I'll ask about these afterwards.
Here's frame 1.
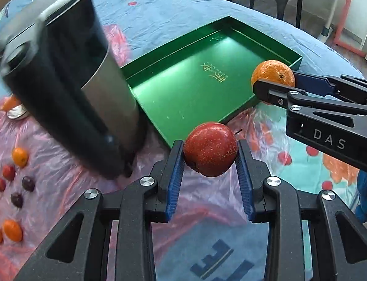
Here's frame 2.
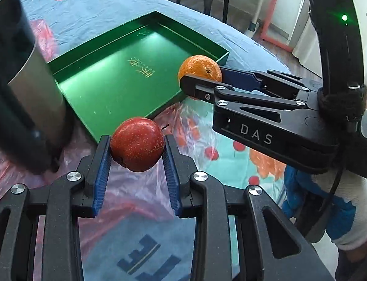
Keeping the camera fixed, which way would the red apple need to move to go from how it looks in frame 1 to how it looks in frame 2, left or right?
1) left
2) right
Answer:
1
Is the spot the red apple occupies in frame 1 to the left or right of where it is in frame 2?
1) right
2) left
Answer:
1
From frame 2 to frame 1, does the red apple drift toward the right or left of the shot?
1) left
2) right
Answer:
2
